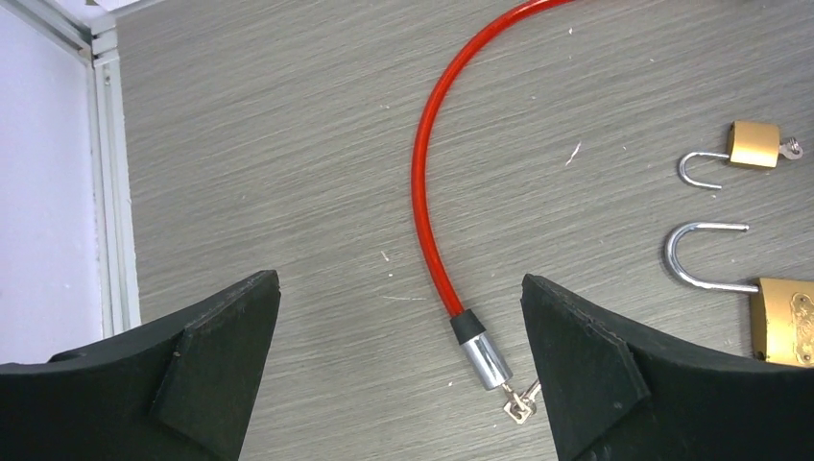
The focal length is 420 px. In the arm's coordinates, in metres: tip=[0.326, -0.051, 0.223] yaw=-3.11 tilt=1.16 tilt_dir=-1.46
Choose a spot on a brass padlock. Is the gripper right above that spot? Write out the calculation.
Brass padlock: pixel (781, 298)
Where the gripper would land: (445, 321)
Offset right in the picture ≈ 0.243 m
Offset up in the picture ≈ 0.011 m
Picture right, in the arm's axes = (cos(yaw), sin(yaw)) = (cos(-3.11), sin(-3.11)) = (-1.000, -0.032)
Picture up, in the arm's axes = (-sin(yaw), cos(yaw)) = (0.032, -1.000)
Move = offset right * picture right + offset up * picture up = 0.243 * (-1.000, -0.032) + 0.011 * (0.032, -1.000) = (-0.243, -0.019) m
New position = tip + move = (0.326, -0.051) + (-0.243, -0.019) = (0.083, -0.070) m
Distance to move = sqrt((-0.243)^2 + (-0.019)^2) = 0.244 m
Lined up (within 0.02 m)? 0.244 >= 0.02, so no
